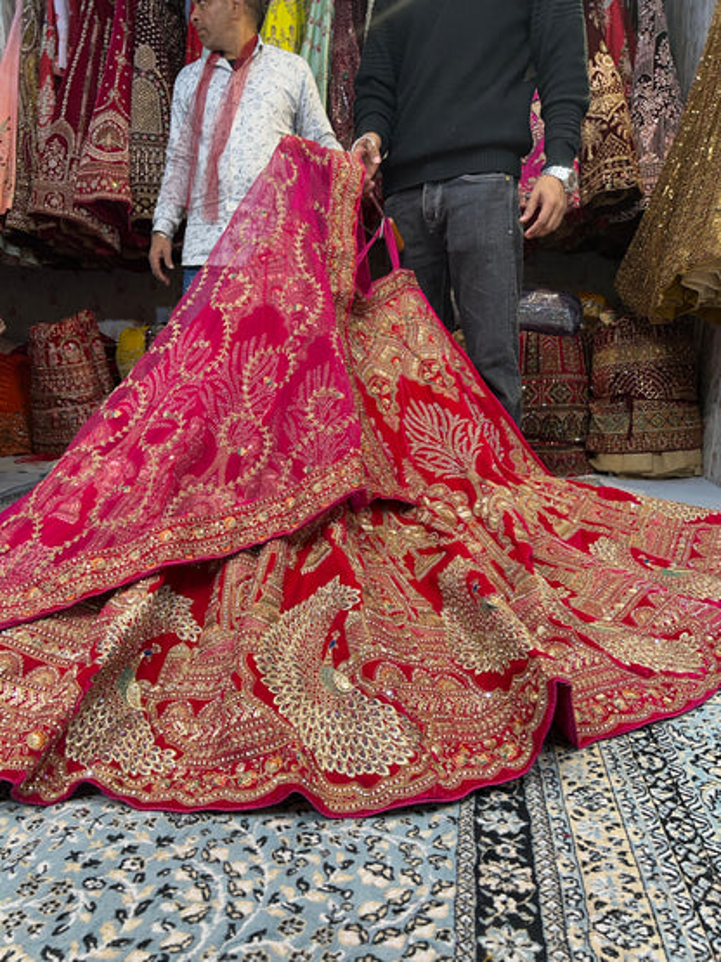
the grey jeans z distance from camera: 3.1 m
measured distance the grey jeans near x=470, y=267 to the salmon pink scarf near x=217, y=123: 0.9 m
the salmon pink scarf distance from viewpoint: 3.4 m
